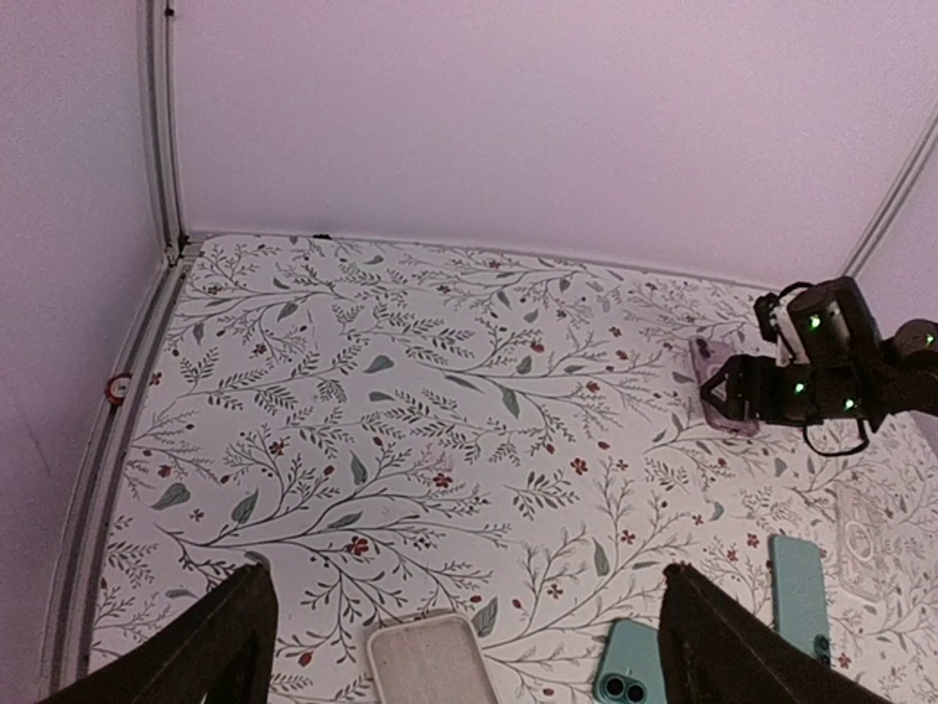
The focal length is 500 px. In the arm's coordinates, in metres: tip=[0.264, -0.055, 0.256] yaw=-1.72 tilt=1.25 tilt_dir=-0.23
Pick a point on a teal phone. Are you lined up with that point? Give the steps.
Teal phone: at (630, 678)
Going straight down, the gripper lands at: (379, 696)
Gap right in the picture ≈ 0.179 m
Gap up in the picture ≈ 0.010 m
Picture right, in the arm's axes = (cos(yaw), sin(yaw)) = (cos(-1.72), sin(-1.72)) = (-0.149, -0.989)
Picture up, in the arm's axes = (-sin(yaw), cos(yaw)) = (0.989, -0.149)
Move = gap right · picture right + gap up · picture up = 0.179 · (-0.149, -0.989) + 0.010 · (0.989, -0.149) = (-0.017, -0.179) m
Target = tip + move = (0.264, -0.055) + (-0.017, -0.179) = (0.247, -0.234) m
Length of the move = √((-0.017)² + (-0.179)²) = 0.180 m
Lined up (within 0.02 m)? 0.180 ≥ 0.02, so no
